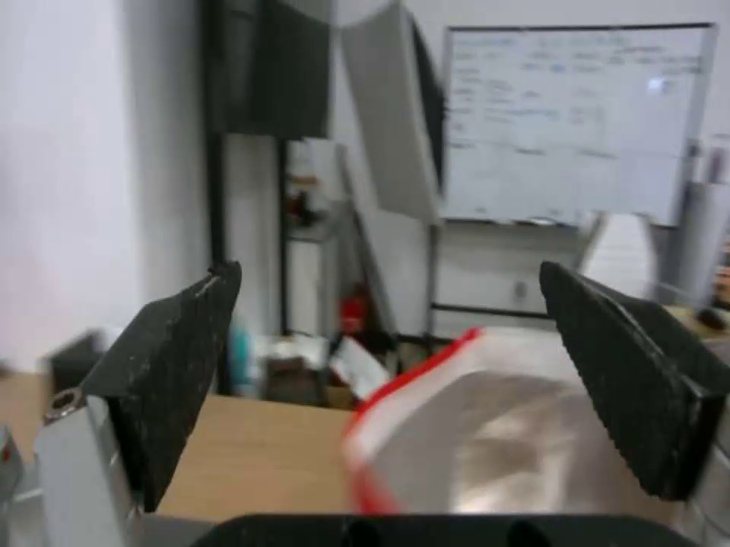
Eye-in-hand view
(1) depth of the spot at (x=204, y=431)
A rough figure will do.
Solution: Around 68 cm
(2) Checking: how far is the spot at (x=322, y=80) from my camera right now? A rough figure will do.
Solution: Around 134 cm
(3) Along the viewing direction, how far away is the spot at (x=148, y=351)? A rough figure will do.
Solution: Around 8 cm
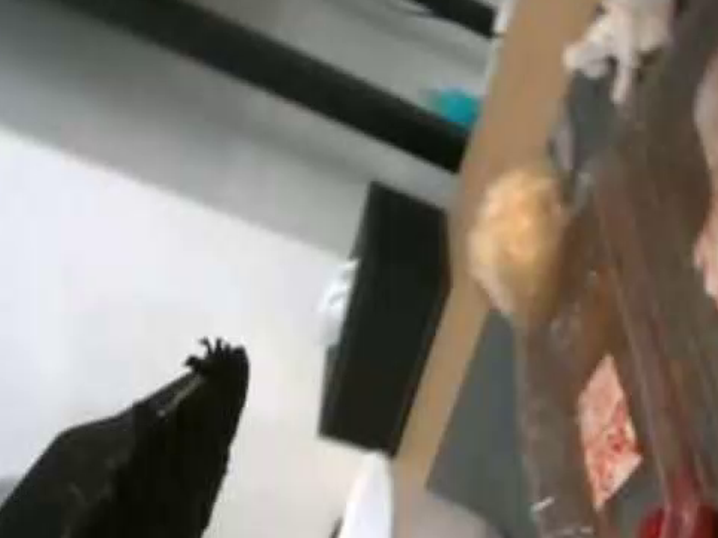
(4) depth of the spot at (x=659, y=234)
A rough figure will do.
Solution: Around 34 cm
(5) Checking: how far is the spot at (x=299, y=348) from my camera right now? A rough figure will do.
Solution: Around 97 cm
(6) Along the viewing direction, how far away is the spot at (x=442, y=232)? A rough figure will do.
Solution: Around 84 cm
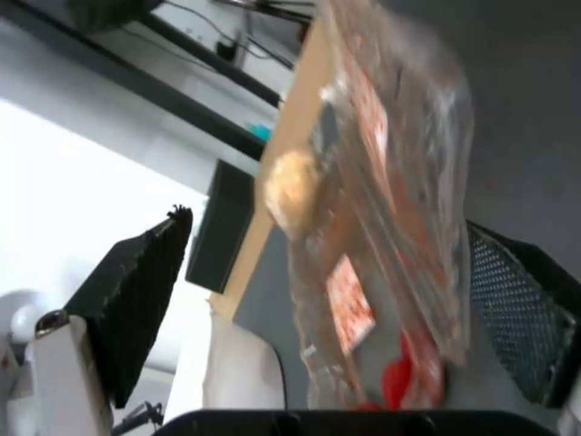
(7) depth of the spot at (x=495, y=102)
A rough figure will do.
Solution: Around 18 cm
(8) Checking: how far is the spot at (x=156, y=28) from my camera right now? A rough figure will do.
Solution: Around 111 cm
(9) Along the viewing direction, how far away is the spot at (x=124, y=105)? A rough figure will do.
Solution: Around 82 cm
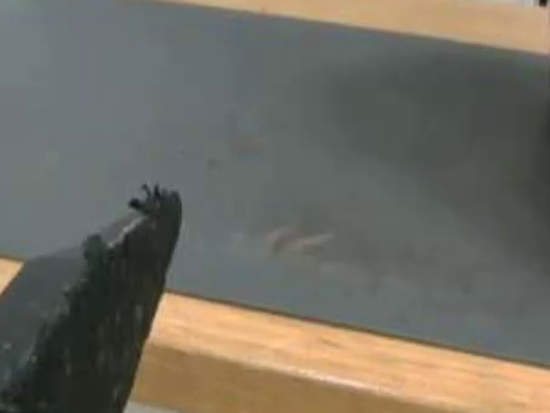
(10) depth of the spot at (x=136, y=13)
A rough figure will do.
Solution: Around 59 cm
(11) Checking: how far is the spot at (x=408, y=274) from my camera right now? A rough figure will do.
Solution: Around 25 cm
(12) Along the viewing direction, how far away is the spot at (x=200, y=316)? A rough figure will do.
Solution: Around 24 cm
